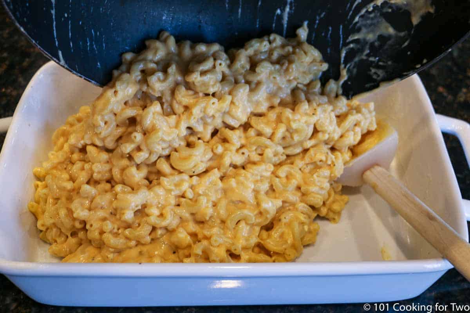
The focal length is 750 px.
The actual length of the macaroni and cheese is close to 0.247 m.
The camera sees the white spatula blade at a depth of 0.557 m.
